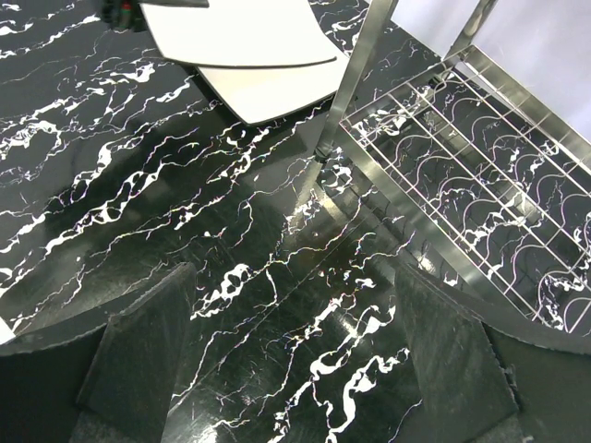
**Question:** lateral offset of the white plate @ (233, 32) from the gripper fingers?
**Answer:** It comes to 72 mm to the left.

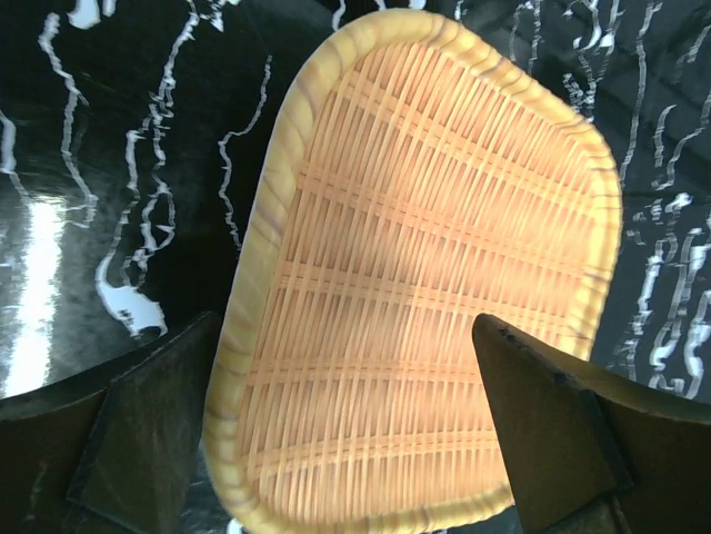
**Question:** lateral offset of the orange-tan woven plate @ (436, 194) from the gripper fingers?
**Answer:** It comes to 36 mm to the right.

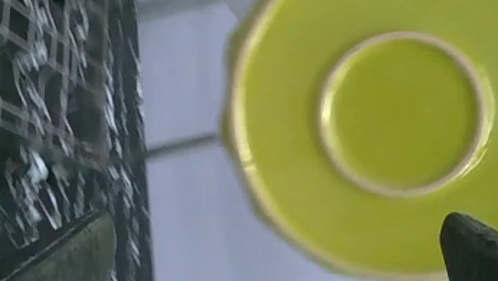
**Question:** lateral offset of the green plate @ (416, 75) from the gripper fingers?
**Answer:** It comes to 61 mm to the right.

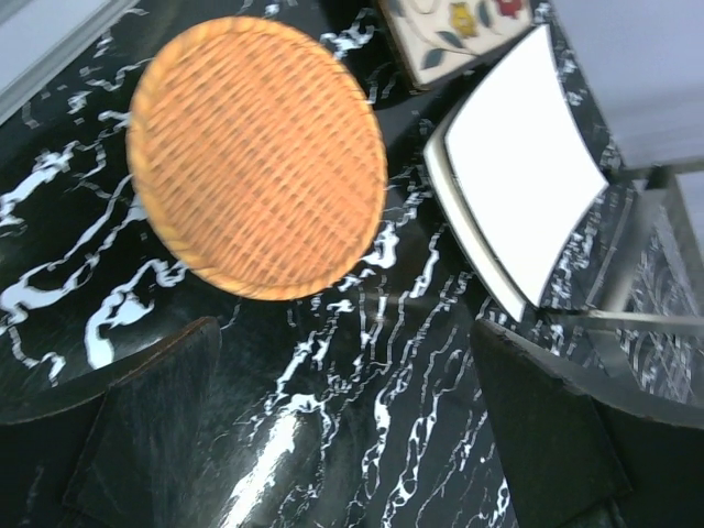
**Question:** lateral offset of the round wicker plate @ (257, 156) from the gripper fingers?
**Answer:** It comes to 62 mm to the left.

